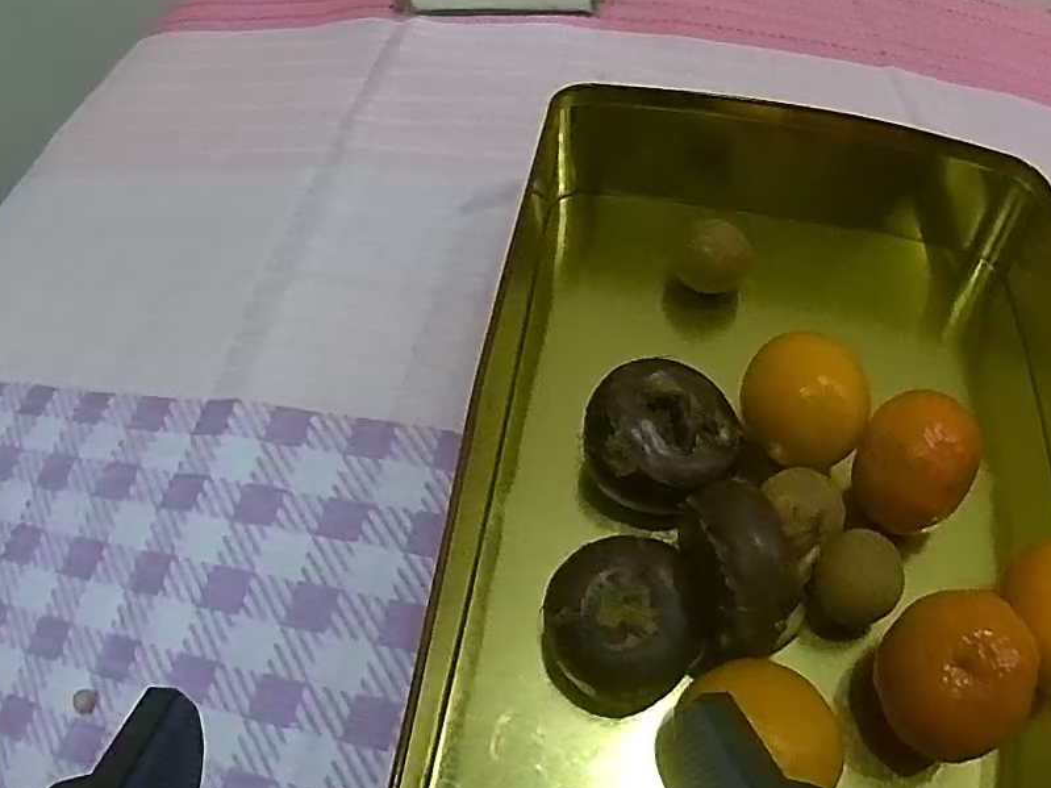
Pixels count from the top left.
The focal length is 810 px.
Input: If the robot picked up the gold metal tray near 931,251, which horizontal direction would it need to carry it to reach the dark round fruit near 617,615?
Output: Left
Input: To get to the dark round fruit near 617,615, must the orange near 954,674 move right or left in the picture?
Output: Left
Input: To put the gold metal tray near 931,251 at the orange near 954,674, which way in the frame must it move? Answer with up or down.
Output: Down
Input: If the robot picked up the gold metal tray near 931,251 and carried it to the orange near 954,674, would that object end up farther from the camera or closer to it than where it started?
Output: Closer
Input: Considering the gripper fingers open to 5 cm, is the dark round fruit near 617,615 too wide to fit between them? (yes/no)
Output: No
Input: Quick one: in the image, is the dark round fruit near 617,615 down or up from the gold metal tray near 931,251?
Output: Down
